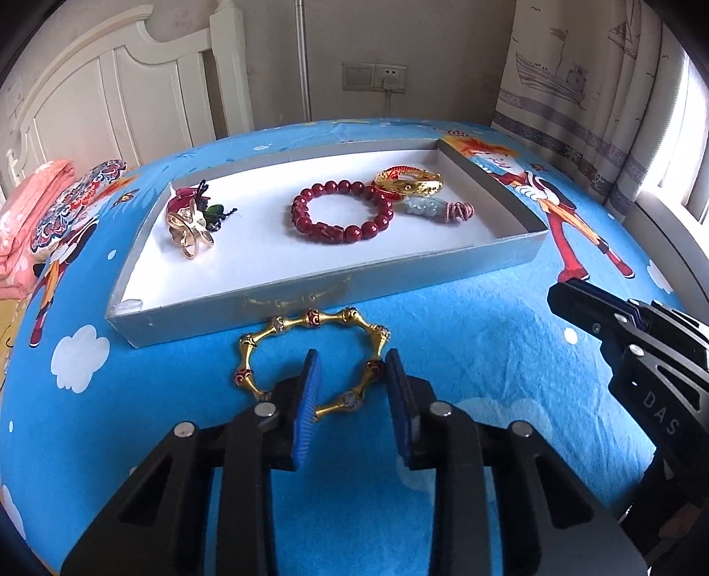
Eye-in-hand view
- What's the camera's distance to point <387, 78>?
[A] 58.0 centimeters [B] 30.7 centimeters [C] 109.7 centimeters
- [A]
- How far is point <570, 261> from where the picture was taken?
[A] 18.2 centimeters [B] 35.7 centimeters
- [A]
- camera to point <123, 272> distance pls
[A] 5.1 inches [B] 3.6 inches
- [A]
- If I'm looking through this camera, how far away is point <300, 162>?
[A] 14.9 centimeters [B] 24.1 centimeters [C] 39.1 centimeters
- [B]
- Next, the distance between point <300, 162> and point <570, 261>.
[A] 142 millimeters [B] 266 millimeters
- [B]
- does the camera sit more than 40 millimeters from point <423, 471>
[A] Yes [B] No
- [A]
